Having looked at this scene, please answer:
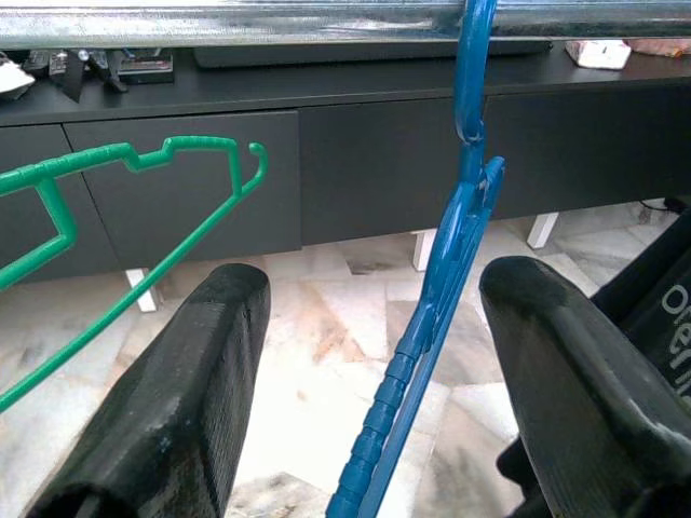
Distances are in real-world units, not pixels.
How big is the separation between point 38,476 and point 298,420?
1.535 feet

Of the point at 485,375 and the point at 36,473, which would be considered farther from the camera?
the point at 485,375

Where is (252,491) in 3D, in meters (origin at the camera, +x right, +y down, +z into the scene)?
(-0.179, 0.416, 0.782)

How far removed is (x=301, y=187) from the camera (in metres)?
0.86

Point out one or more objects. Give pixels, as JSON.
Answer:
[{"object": "blue hanger", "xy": [432, 325]}]

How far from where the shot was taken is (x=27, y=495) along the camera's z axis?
758 millimetres

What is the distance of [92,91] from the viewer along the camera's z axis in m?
0.74

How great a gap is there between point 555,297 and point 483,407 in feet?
3.05

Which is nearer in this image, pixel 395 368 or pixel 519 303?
pixel 519 303

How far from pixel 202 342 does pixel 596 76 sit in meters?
1.06

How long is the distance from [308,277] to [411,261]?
300mm

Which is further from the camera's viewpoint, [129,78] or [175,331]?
[129,78]

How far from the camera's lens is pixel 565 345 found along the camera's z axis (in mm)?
69

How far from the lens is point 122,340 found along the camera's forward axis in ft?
3.31

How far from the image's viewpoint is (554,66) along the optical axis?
0.93 meters

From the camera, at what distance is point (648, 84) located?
0.92 metres

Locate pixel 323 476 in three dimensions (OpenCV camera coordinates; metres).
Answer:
(-0.053, 0.401, 0.808)

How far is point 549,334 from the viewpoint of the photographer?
0.07 metres
